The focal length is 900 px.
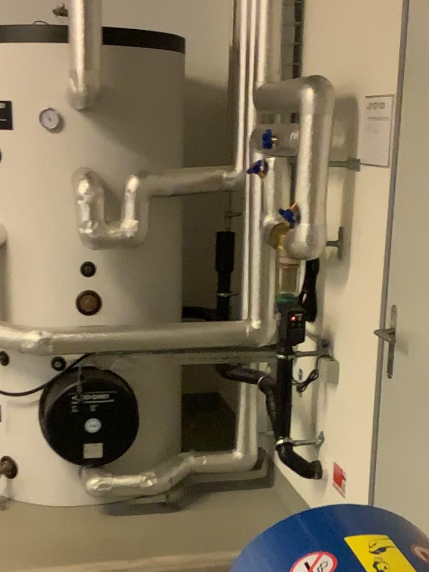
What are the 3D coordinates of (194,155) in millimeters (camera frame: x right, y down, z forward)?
(-109, -703, 4926)

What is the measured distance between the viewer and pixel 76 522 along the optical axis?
3.66m

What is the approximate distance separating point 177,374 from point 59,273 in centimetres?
77

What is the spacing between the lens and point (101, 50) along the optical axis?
3616 millimetres

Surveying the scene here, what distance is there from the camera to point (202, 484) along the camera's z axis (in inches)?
157

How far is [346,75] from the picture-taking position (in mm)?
3099

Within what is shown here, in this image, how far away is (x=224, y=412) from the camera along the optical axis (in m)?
4.75

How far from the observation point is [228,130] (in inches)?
191

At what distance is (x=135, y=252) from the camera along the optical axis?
375 centimetres

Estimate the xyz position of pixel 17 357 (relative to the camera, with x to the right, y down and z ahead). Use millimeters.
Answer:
(-832, 303, 3769)

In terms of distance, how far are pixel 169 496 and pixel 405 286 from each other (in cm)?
170

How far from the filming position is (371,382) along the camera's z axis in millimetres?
2939

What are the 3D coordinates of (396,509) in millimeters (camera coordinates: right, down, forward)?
(559, 684, 2718)

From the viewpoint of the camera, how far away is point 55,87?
11.4ft
